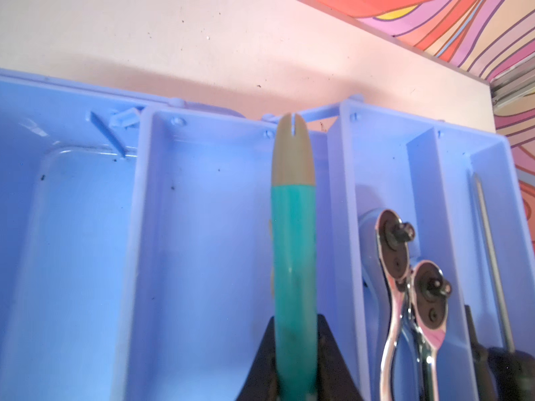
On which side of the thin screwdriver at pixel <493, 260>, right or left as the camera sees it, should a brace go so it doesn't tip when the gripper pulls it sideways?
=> Left
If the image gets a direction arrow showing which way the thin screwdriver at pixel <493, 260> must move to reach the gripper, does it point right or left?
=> Left
